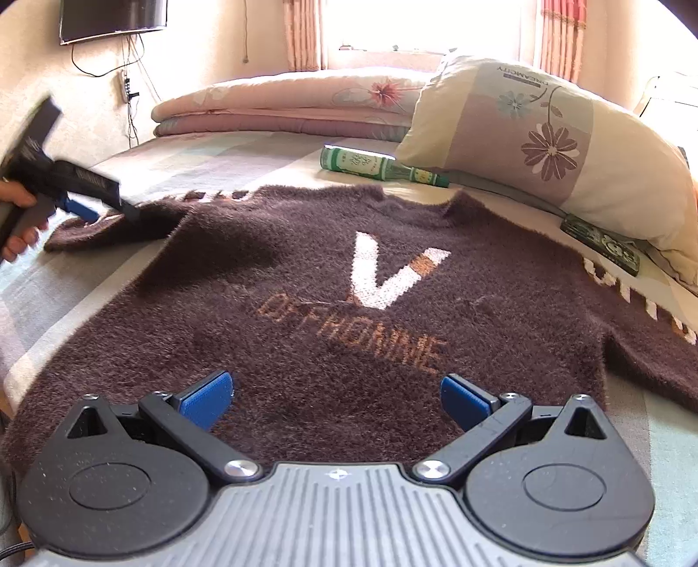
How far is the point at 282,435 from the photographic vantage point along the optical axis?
0.193 m

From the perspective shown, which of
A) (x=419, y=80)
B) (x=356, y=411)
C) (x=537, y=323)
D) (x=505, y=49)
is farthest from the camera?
(x=505, y=49)

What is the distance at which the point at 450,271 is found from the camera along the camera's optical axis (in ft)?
1.103

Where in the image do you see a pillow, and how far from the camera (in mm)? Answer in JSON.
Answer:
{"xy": [545, 143], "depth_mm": 476}

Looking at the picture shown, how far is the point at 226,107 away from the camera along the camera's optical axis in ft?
3.307

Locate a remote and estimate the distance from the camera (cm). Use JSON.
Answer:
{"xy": [599, 244], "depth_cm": 43.1}

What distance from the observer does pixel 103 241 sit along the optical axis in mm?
403

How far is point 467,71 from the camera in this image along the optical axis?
546 mm

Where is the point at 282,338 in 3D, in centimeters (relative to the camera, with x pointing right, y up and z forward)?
(-4.5, -3.3, 25.9)

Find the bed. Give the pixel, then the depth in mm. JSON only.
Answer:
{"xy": [217, 152], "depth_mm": 774}

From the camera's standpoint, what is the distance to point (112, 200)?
0.789 ft

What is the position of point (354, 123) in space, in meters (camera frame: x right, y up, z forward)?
(0.047, 0.498, 0.836)

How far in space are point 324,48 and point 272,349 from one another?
111.60 inches

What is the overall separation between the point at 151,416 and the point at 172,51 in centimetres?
255.2

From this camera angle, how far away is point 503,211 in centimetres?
50.9

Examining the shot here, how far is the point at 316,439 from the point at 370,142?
2.820 ft

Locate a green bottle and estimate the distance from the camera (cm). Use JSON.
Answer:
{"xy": [375, 166], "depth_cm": 58.7}

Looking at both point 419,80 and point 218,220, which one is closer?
point 218,220

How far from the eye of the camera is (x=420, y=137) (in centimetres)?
60.4

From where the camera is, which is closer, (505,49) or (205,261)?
(205,261)

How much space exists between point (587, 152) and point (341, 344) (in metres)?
0.590
